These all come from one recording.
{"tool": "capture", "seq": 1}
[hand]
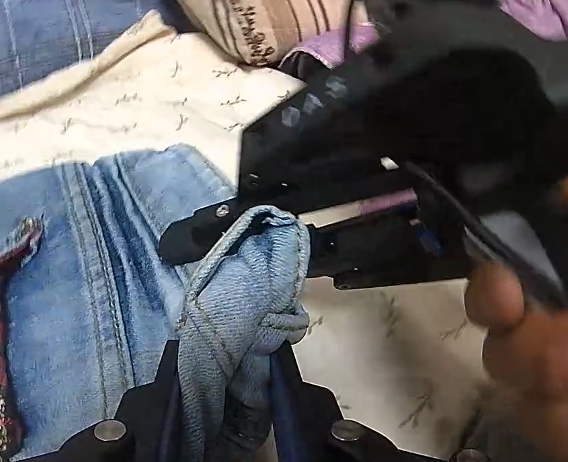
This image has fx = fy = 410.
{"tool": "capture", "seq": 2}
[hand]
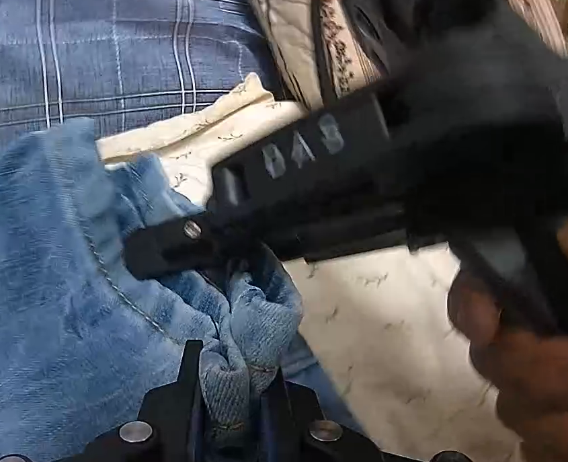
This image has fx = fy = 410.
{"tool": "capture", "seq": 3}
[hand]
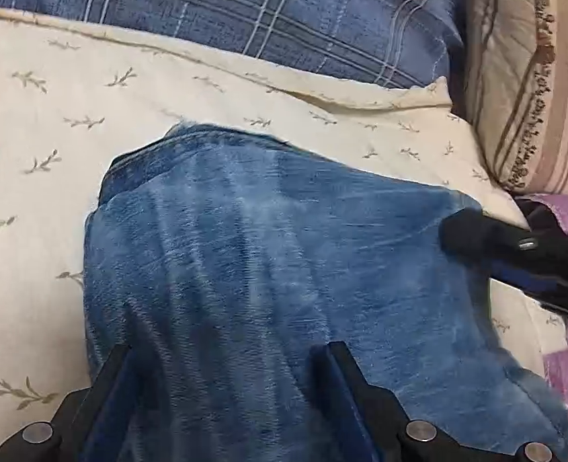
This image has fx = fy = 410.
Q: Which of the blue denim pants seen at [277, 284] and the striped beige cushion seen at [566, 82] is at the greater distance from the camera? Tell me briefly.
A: The striped beige cushion.
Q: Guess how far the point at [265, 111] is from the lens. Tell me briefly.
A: Approximately 29.3 cm.
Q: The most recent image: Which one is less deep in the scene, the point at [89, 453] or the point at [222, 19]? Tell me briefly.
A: Going with the point at [89, 453].
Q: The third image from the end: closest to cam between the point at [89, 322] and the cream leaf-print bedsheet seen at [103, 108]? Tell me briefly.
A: That's the point at [89, 322].
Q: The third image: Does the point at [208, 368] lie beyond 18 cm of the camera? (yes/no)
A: No
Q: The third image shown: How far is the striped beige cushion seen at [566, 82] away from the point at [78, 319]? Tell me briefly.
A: I get 54.8 cm.
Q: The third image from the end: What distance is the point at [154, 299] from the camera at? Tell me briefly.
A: Close to 14.0 cm.
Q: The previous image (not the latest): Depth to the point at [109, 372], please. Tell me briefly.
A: Roughly 10.5 cm.
